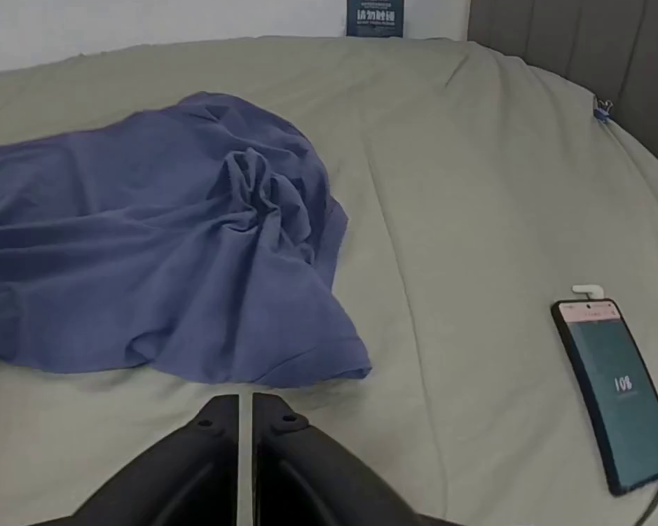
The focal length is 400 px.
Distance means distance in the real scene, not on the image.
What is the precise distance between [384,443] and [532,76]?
0.744 meters

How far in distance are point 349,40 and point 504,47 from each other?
15.71 inches

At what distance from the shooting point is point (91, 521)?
0.164 ft

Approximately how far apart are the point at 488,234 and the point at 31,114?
71.1cm

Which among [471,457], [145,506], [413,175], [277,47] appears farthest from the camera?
[277,47]

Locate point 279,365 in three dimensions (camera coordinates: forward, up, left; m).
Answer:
(0.238, -0.063, 0.028)

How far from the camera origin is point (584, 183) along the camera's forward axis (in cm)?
44.4

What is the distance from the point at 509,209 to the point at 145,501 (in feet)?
1.371

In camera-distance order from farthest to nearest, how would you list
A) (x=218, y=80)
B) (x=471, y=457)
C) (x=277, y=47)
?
(x=277, y=47) > (x=218, y=80) > (x=471, y=457)

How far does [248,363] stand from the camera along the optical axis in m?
0.239

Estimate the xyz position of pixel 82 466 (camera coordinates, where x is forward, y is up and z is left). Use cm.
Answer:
(18.4, -12.5, 13.8)

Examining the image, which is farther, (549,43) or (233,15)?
(233,15)

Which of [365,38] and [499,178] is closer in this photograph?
[499,178]

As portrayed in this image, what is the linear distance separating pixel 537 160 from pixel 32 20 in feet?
4.320

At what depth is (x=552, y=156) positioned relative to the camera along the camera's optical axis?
1.581 feet

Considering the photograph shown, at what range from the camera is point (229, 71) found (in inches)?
26.52

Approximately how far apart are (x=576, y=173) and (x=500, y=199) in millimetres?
157

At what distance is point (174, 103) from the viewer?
0.538 m

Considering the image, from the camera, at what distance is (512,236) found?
1.208 ft

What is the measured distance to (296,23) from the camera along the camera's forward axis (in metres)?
1.007

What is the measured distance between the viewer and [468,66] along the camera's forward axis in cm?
73.0

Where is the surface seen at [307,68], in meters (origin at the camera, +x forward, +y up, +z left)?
(0.678, 0.358, 0.029)
